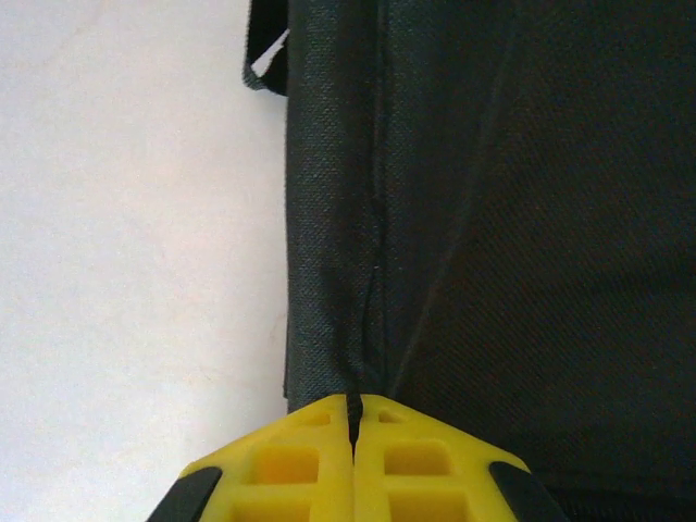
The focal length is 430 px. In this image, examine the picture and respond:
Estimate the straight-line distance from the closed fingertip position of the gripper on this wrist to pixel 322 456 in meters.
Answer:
0.025

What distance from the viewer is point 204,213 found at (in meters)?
0.191

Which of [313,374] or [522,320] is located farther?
[522,320]

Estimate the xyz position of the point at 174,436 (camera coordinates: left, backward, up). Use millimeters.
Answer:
(81, -197, -82)

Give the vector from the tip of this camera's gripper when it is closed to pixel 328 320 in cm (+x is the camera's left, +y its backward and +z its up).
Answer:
(0.7, -2.6, 1.8)

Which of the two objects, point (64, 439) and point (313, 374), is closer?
point (313, 374)

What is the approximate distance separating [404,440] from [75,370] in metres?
0.186

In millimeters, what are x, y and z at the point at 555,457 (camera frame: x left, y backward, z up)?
(-74, -152, -71)

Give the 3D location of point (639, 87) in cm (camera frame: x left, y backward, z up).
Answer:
(-9.9, -14.3, 5.9)

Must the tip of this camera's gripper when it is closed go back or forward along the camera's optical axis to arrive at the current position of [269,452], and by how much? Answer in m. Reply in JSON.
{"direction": "back", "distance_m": 0.023}

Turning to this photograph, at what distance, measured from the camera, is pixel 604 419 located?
0.497 feet

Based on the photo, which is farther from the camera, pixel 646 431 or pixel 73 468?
pixel 73 468

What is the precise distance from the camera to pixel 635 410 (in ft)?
0.496

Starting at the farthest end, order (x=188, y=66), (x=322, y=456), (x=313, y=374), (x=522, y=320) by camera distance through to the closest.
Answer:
(x=188, y=66)
(x=522, y=320)
(x=313, y=374)
(x=322, y=456)

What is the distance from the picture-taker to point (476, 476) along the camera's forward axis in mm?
61

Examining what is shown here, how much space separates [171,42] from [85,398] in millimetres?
167

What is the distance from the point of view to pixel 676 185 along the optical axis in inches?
5.75

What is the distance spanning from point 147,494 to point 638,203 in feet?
0.785

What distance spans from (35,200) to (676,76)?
0.263 meters

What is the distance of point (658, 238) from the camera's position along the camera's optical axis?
5.77 inches

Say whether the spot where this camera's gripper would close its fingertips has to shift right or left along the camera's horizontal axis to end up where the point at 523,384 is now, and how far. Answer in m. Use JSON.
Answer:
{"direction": "right", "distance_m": 0.058}

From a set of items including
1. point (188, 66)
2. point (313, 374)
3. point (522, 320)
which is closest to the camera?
point (313, 374)

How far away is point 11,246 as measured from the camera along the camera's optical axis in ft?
0.641

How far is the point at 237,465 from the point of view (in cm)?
6.4

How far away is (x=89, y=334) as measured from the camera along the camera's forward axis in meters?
0.196
